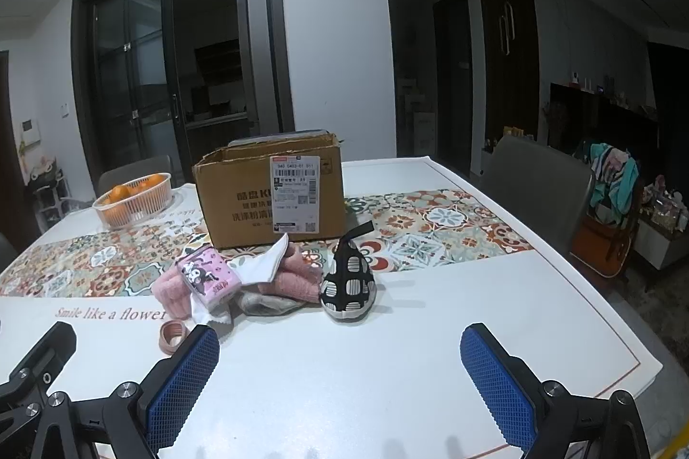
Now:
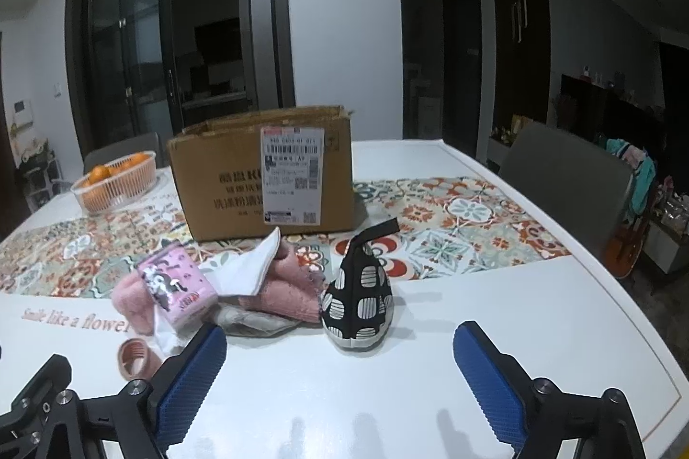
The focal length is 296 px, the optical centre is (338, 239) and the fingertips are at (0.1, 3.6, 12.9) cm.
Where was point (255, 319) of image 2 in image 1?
[271, 300]
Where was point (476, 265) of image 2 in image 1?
[445, 260]
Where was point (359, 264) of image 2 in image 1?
[346, 255]
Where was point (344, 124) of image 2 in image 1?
[336, 151]
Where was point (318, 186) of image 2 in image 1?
[316, 201]
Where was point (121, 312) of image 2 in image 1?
[161, 300]
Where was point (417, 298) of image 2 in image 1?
[395, 284]
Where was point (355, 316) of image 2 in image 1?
[345, 293]
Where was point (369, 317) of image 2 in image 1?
[355, 293]
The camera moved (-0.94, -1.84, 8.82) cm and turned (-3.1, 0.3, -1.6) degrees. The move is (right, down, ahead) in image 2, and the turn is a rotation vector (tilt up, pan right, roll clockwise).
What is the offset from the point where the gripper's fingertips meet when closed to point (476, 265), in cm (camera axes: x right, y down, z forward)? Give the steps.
In image 1: (445, 260)
Lens distortion: too large to triangulate
Estimated depth ≈ 31.8 cm
Right of the camera ≈ 16.0 cm
Down from the camera ≈ 3.0 cm
From the fingertips = (right, down, depth) − fingertips = (16.0, 3.0, 31.8) − (0.1, 3.6, 12.9) = (15.9, -0.6, 18.9) cm
Would the fingertips close on that exact spot? no
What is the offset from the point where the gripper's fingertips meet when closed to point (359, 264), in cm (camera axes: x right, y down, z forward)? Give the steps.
In image 1: (346, 255)
Lens distortion: small
Without the rotation = (346, 255) rotated by (3.1, -0.3, 1.6) degrees = (344, 239)
Shift in y = 239 − 264 = -25 px
Pixels from centre = 239 − 239 = 0 px
Depth = (focal length × move down − pixels from centre × move ahead) / shift = (296 × (-1.84) − 0 × 8.82) / (-25) = (-544.64 − 0) / (-25) = -544.64 / (-25) = 21.8 cm
Right of the camera = (x − centre x) × depth / focal length = (359 − 338) × 21.8 / 296 = 1.5 cm
Down from the camera = (y − centre y) × depth / focal length = (264 − 239) × 21.8 / 296 = 1.8 cm
From the fingertips = (right, down, depth) − fingertips = (1.5, 1.8, 21.8) − (0.1, 3.6, 12.9) = (1.4, -1.8, 8.9) cm
Would the fingertips close on that exact spot? no
